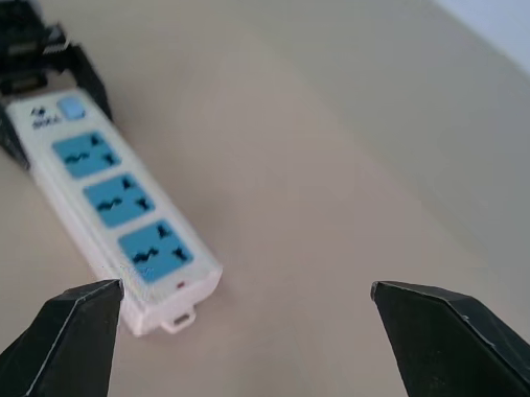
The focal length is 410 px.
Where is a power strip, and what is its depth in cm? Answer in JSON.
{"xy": [119, 216], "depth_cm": 24.4}
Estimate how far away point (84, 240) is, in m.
0.25
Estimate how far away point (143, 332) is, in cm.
24.1
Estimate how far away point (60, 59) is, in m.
0.29
